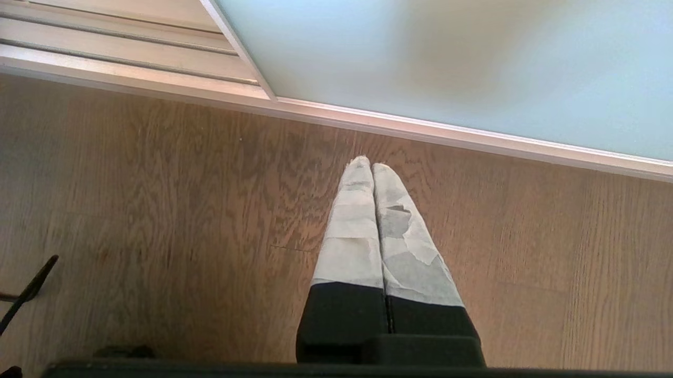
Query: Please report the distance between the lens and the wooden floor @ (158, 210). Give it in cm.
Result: 60.4 cm
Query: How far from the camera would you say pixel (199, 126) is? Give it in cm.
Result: 60.9 cm
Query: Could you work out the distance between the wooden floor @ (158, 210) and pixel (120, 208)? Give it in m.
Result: 0.069 m
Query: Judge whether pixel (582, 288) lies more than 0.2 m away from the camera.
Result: yes
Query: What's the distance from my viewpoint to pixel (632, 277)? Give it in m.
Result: 0.626 m
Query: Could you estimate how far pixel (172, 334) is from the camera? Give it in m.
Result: 0.600 m
